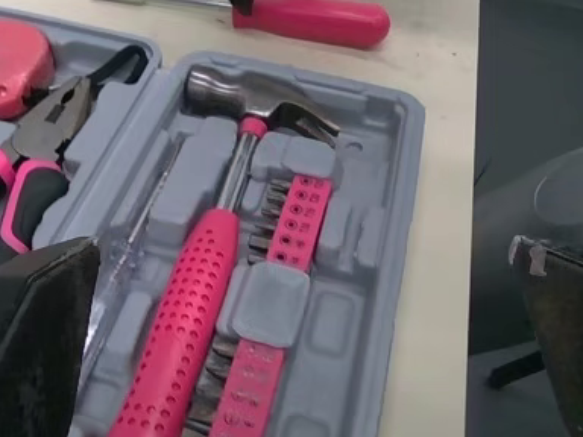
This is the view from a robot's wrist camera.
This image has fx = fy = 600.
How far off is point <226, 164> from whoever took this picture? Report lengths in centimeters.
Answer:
around 25.4 cm
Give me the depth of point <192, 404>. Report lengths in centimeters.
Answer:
around 19.7 cm
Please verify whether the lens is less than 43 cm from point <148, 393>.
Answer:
yes
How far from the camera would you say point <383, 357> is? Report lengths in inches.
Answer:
around 8.0 in
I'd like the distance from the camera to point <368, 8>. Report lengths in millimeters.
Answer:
around 322 mm
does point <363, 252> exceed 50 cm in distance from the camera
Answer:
no
